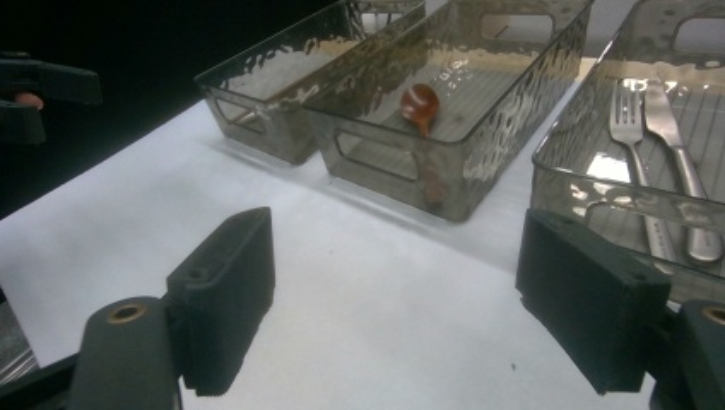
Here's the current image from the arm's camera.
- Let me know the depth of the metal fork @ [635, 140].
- 30.7 centimetres
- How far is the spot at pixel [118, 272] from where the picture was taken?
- 33.1 centimetres
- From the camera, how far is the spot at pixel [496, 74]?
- 43.8 centimetres
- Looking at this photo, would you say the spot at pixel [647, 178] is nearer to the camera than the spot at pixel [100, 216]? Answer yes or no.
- yes
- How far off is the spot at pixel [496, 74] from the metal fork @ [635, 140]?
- 17.9 centimetres
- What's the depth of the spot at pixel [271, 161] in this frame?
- 40.8 centimetres
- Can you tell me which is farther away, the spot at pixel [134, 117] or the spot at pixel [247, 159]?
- the spot at pixel [134, 117]
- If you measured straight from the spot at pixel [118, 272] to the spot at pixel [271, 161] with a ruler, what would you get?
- 17.8 centimetres
